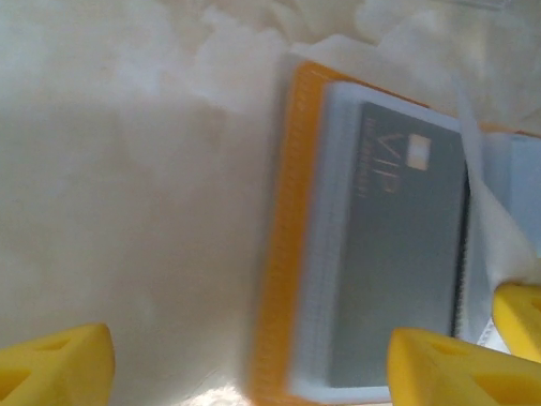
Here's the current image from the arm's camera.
For the grey credit card at [409, 243] to stay on its side of the gripper but get farther away, must it move right or left in the camera's view?
[A] right [B] left
Answer: A
To tow the grey credit card at [409, 243] closer to the centre of the photo, which side of it should the rope be tied to, left or right?
[A] left [B] right
Answer: A
